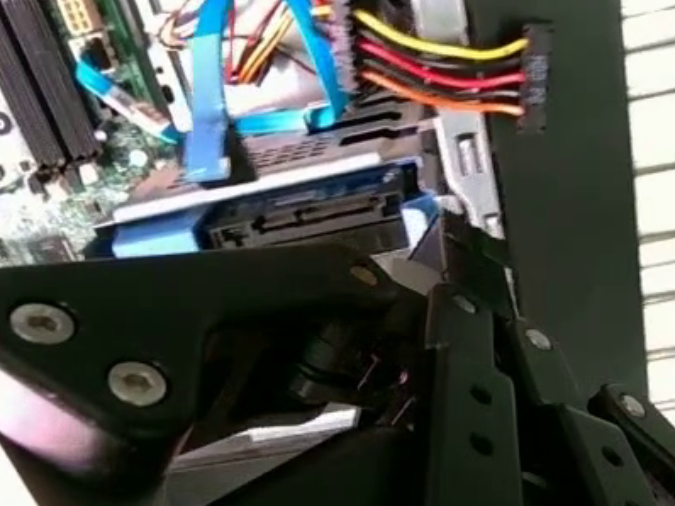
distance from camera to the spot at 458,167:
19 cm.
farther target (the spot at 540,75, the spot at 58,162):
The spot at 58,162.
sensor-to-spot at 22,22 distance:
33 cm.
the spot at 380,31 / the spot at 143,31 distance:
21 cm.
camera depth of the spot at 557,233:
18 cm.
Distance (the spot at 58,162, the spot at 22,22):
7 cm.
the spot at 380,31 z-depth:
16 cm.
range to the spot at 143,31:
34 cm.
